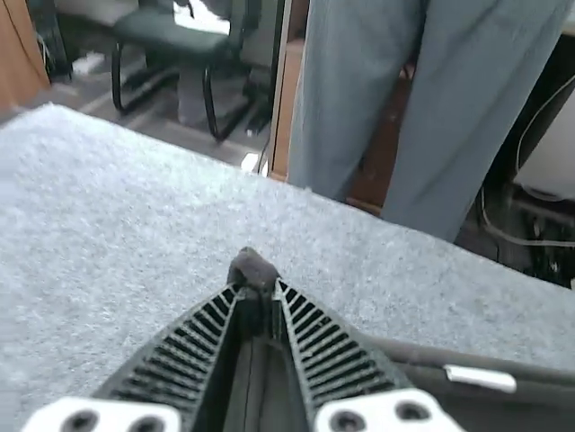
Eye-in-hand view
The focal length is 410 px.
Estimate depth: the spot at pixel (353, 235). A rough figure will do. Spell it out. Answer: Thirty-eight centimetres
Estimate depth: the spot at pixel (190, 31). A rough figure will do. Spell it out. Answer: One hundred forty-four centimetres
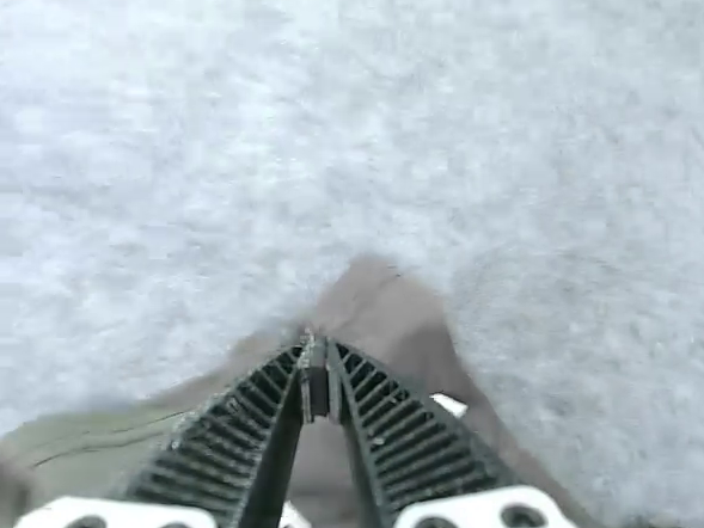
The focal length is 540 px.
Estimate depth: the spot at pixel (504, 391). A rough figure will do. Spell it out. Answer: Twenty-six centimetres
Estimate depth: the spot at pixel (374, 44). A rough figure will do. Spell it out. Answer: Twenty-six centimetres
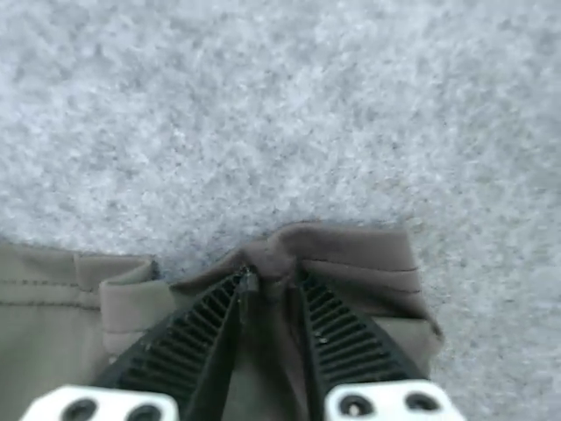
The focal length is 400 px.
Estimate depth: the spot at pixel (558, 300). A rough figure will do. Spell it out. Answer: Thirteen centimetres
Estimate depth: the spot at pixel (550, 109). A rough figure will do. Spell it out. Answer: Ten centimetres
